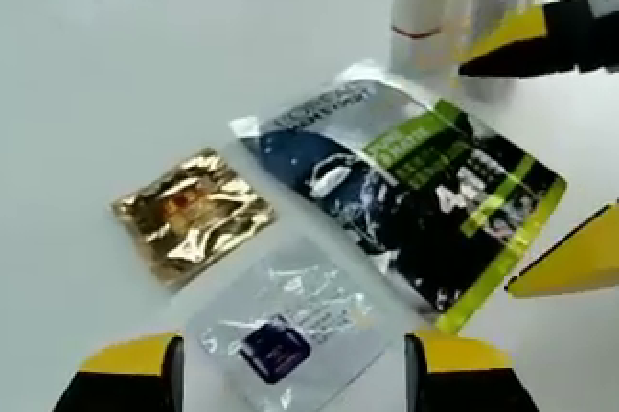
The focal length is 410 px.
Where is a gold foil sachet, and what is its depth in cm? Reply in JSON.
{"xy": [194, 215], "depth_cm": 19.3}
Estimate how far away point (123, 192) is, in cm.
20.6
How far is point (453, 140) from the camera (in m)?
0.213
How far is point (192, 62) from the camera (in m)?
0.294
